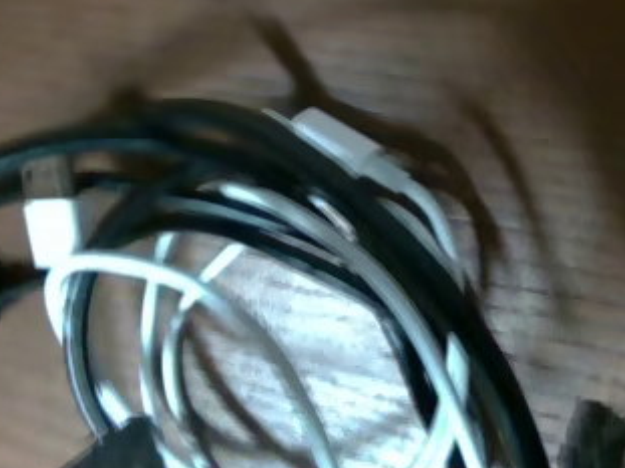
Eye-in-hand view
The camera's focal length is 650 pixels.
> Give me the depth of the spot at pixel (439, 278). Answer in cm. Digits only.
11.5
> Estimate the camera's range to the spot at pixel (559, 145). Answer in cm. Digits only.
12.3
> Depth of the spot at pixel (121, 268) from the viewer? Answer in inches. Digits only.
5.5
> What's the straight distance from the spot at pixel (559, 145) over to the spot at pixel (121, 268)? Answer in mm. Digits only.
93
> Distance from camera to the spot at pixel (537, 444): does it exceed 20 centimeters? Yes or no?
No
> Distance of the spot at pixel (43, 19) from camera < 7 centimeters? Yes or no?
No
